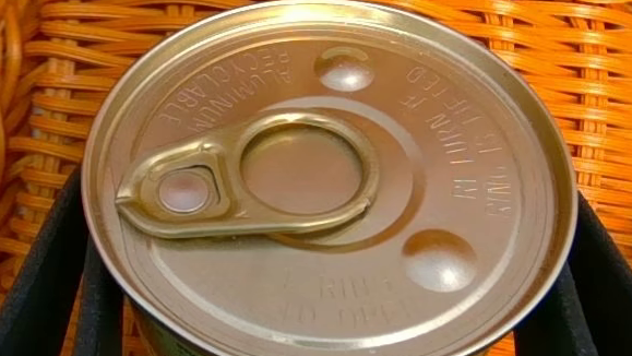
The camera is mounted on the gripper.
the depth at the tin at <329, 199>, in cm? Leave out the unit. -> 11
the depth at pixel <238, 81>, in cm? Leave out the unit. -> 12
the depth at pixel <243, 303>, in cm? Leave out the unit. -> 10
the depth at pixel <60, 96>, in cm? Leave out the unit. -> 15
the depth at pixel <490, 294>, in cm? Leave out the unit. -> 10
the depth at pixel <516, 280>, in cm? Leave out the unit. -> 10
